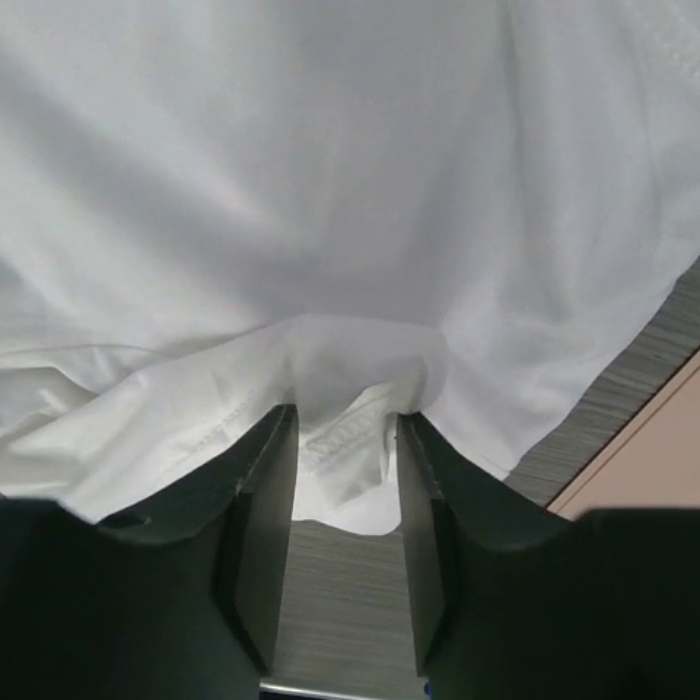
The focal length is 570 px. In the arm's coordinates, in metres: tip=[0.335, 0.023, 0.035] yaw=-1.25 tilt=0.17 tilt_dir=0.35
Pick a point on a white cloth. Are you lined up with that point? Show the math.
White cloth: pixel (175, 218)
Where the gripper would land: (344, 409)
Offset right in the picture ≈ -0.040 m
Offset up in the picture ≈ 0.048 m
Picture right, in the arm's axes = (cos(yaw), sin(yaw)) = (cos(-1.25), sin(-1.25)) = (0.315, -0.949)
Picture up, in the arm's axes = (-sin(yaw), cos(yaw)) = (0.949, 0.315)
Move = offset right × picture right + offset up × picture up = -0.040 × (0.315, -0.949) + 0.048 × (0.949, 0.315) = (0.033, 0.053) m
Target = tip + move = (0.335, 0.023) + (0.033, 0.053) = (0.368, 0.076) m
Length of the move = √(0.033² + 0.053²) = 0.062 m
Lined up (within 0.02 m)? 0.062 ≥ 0.02, so no
